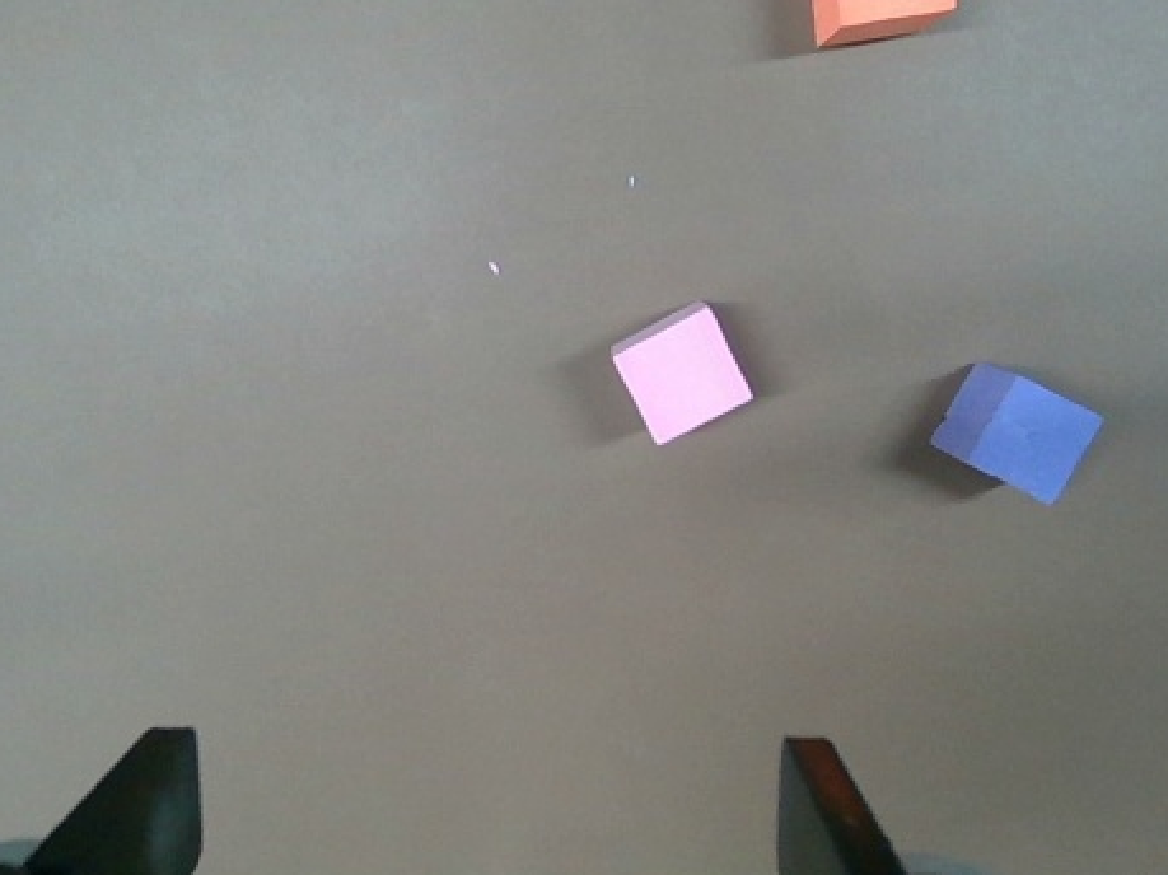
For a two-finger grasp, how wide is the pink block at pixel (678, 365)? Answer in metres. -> 0.061 m
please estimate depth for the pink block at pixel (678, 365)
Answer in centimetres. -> 56.6 cm
